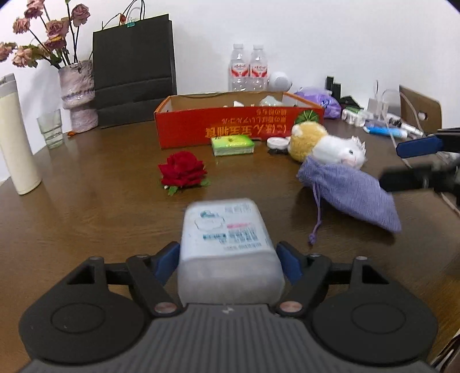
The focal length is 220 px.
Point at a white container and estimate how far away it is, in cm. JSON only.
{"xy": [229, 262], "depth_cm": 11.2}
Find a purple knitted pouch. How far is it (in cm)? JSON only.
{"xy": [352, 190], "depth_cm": 19.7}
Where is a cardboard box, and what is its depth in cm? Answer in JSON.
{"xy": [189, 119], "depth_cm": 35.3}
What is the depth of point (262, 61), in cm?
60.0
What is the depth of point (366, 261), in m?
0.082
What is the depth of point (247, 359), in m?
0.039
